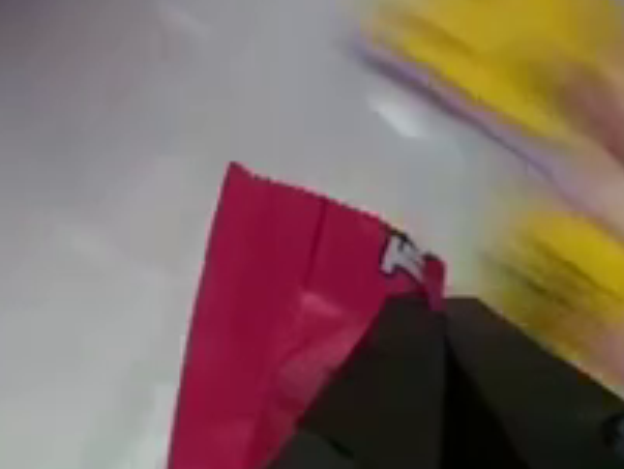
What depth does the camera see the spot at (122, 423) at (centimeters)? Roughly is fine. Number only. Answer: 29
Distance of the spot at (445, 175) from camera < 45 cm? (yes/no) Answer: yes
Give me the depth of the spot at (88, 206). In centimeters, please. Roughly is fine. Number only. Answer: 31
how far the spot at (48, 417) from the spot at (296, 41)
In centimeters, please. Roughly is fine. Number only. Answer: 15
Now determine: the spot at (296, 41) or the spot at (48, 417), which is farther from the camera? Answer: spot at (296, 41)
Camera distance of the spot at (4, 228) (centimeters)? Roughly is fine. Number only. Answer: 31
Using depth, how far is the spot at (10, 256) from the spot at (88, 206) (centimeters)? Roughly is fine. Number only. Answer: 3
